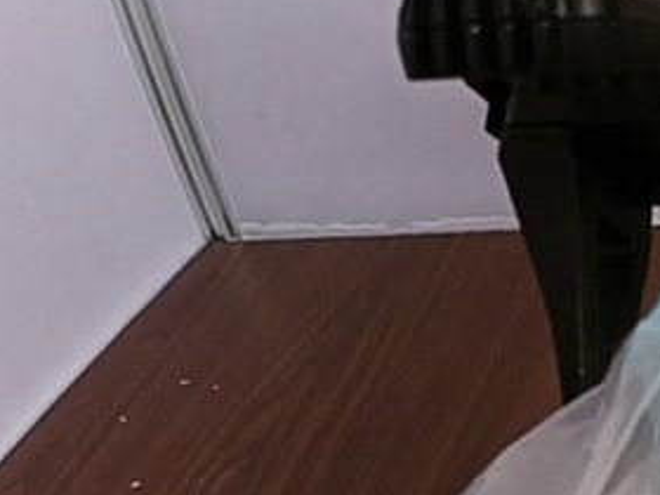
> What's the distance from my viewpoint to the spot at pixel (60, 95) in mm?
730 mm
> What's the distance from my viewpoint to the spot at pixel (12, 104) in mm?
684 mm
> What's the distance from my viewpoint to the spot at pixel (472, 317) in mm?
582 mm
